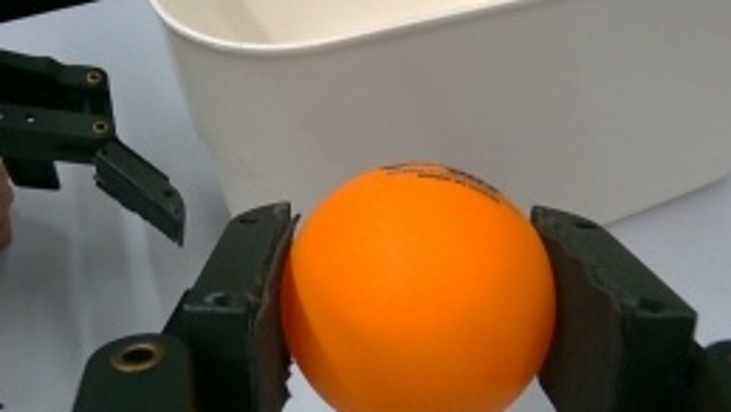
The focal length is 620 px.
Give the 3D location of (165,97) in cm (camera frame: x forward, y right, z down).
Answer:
(34.4, -11.4, -6.2)

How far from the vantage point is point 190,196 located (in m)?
0.30

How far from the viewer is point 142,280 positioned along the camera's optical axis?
0.893 feet

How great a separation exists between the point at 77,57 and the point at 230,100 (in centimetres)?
26.1

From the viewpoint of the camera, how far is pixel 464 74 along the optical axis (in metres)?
0.16

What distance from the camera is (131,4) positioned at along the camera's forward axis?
0.40 meters

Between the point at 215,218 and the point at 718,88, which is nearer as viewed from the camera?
the point at 718,88

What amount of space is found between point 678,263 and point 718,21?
0.410ft

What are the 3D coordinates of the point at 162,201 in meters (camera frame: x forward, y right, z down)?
(0.208, -0.069, -0.001)

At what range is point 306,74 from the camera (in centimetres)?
14.2

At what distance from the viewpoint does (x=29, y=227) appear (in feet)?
0.95

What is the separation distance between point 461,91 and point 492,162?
0.04 metres

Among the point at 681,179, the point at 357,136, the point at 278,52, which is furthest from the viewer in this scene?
the point at 681,179

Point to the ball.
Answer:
(410, 297)

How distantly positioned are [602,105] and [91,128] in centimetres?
17.3

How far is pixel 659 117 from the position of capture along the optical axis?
0.22m

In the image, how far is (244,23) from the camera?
0.32 meters

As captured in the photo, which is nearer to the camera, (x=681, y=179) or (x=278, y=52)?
(x=278, y=52)
